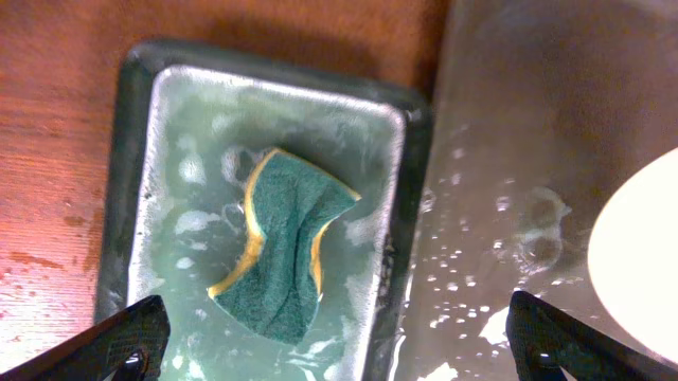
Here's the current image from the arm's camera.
Operator: Distance from the jaw tips to the wet tray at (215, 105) along the approach axis?
Robot: roughly 16.2 cm
Operator: What lateral offset do the fingertips have to make up to be aligned with the sponge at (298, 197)?
Robot: left by 2.7 cm
Operator: How far left or right of the fingertips is the wet tray?
Robot: left by 8.4 cm
Operator: If the gripper moves 6 cm in the direction it points, is it still short of the sponge, or not? True or false?
Robot: true
